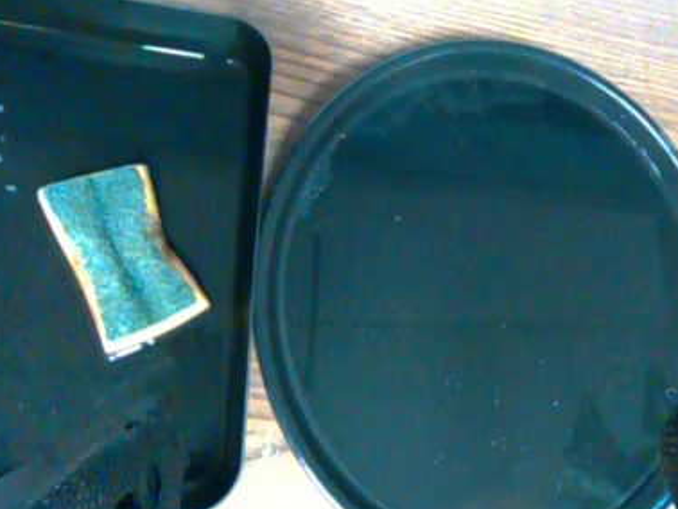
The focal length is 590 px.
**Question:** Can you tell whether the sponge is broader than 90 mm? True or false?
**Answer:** False.

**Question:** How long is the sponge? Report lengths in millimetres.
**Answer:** 91 mm or so.

